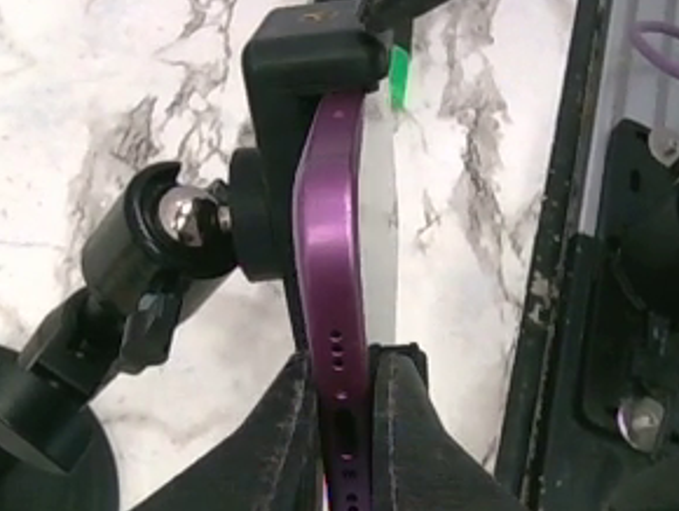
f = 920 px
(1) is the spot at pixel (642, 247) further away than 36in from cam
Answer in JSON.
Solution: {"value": false}
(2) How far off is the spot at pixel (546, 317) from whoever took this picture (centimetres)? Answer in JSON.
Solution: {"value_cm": 46.8}
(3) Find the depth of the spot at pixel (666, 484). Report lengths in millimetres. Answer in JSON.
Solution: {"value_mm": 143}
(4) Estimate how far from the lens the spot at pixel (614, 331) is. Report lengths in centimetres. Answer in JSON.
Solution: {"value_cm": 46.5}
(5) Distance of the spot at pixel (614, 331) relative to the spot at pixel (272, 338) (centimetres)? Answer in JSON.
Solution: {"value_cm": 18.0}
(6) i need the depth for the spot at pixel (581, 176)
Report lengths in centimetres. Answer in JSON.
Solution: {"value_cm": 51.7}
